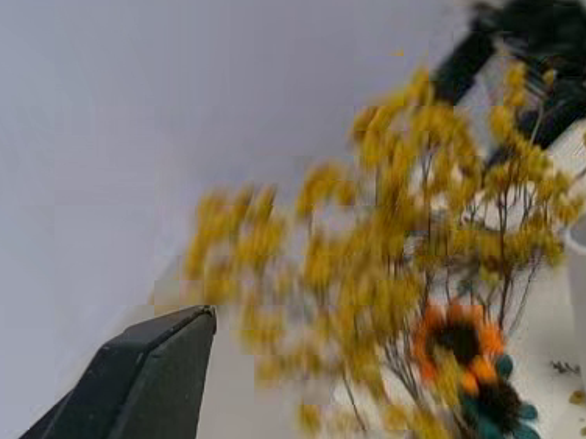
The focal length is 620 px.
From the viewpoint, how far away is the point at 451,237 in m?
0.22

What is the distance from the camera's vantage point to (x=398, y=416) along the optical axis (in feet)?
0.79

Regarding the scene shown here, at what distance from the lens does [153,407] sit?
0.08 meters

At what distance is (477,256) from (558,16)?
167mm

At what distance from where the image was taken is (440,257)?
0.23 meters

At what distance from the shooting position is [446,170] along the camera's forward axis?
0.22m

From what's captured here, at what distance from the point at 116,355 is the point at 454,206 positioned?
0.549 ft

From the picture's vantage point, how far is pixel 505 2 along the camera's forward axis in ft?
1.08

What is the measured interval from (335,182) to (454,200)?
0.04 meters

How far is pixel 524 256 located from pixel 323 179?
8.4 centimetres

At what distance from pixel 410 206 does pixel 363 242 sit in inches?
0.83

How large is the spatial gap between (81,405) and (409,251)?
6.52 inches

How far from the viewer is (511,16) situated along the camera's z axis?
33.2 cm

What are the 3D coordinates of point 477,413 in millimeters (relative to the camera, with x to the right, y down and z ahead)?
(76, 80, 242)

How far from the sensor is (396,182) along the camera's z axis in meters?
0.22

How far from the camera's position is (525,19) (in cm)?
33.0

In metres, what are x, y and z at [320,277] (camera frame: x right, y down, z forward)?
(0.010, 0.021, 0.221)

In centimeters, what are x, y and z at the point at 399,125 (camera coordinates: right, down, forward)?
(3.8, -3.3, 21.9)
